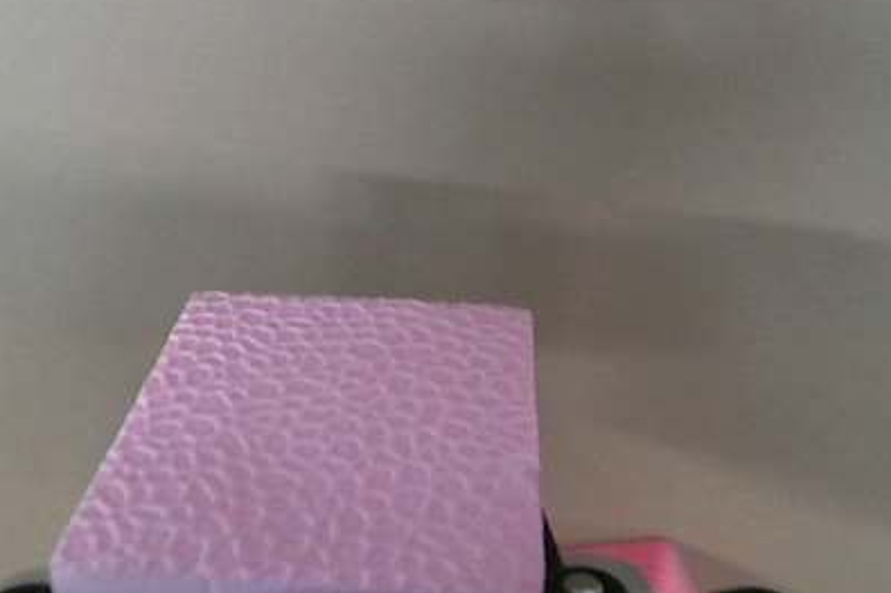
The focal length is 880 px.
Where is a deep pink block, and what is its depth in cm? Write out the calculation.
Position in the image: (301, 542)
Edges: (77, 508), (540, 508)
Size in pixels = 540 - 77 = 463 px
Real size ~ 6.0 cm
Depth = focal length * real size / size in pixels = 880 * 6.0 / 463 = 11.4 cm
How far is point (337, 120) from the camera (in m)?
0.234
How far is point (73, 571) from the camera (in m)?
0.105
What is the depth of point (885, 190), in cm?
18.5
